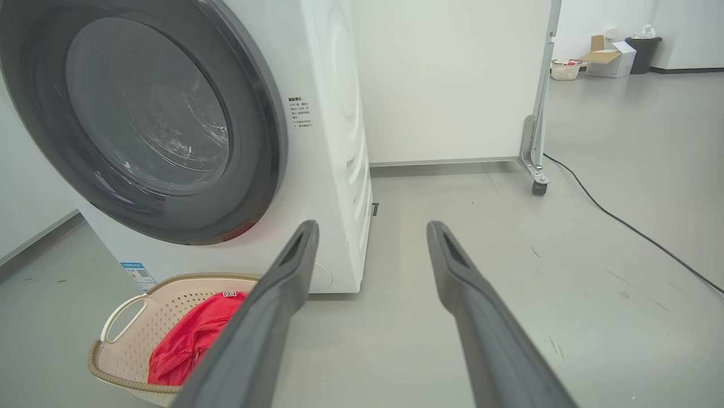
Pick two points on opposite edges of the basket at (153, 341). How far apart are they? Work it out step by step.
Real size ~ 22.2 cm
Endpoints: (121, 387), (201, 273)
Size in pixels = sqrt((201 - 121)**2 + (387 - 273)**2) = 139 px
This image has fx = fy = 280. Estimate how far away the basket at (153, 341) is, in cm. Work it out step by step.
Distance = focal length * real size / size in pixels = 280 * 22.2 / 139 = 44.7 cm
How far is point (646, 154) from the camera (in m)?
1.040
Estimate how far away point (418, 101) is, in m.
0.940
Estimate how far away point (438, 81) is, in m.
0.896
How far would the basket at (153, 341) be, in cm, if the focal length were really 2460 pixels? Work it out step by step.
Distance = focal length * real size / size in pixels = 2460 * 22.2 / 139 = 392.9 cm
